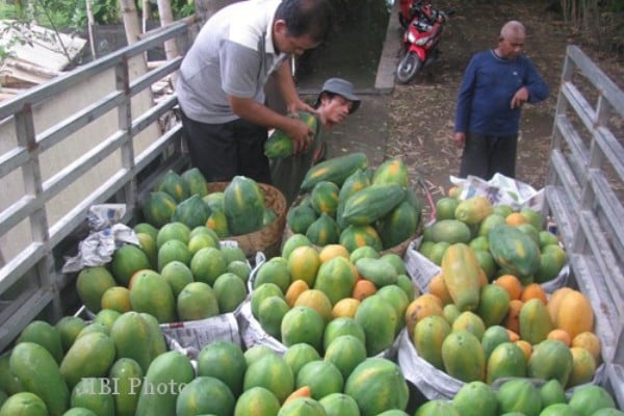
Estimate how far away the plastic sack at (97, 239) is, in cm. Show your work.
Edges: (124, 203), (62, 272)
Actual size ≈ 37.2 cm
Apparent size = sqrt((124 - 62)^2 + (272 - 203)^2) = 93 px
Focal length ≈ 680 px
Distance = focal length * actual size / apparent size = 680 * 37.2 / 93 = 272.0 cm
